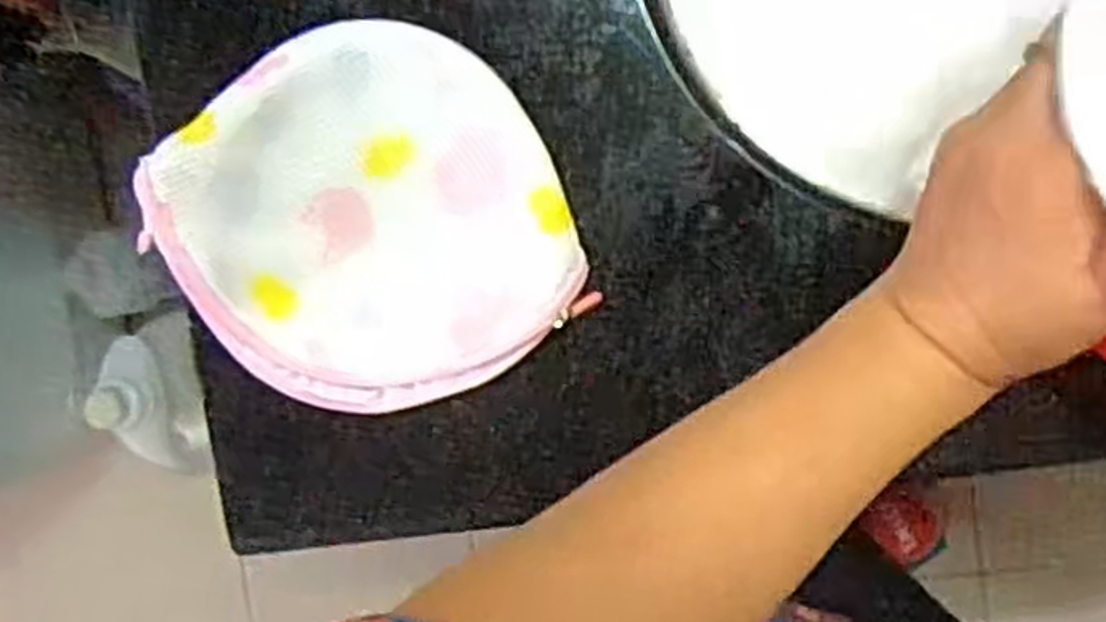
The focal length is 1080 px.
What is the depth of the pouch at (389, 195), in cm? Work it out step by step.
Edge pixels: (248, 67), (499, 378)
Actual size ≈ 18.7 cm
Size in the image = √((499 − 248)² + (378 − 67)²) = 400 px
Distance = focal length × actual size ÷ size in the image = 1080 × 18.7 ÷ 400 = 50.5 cm
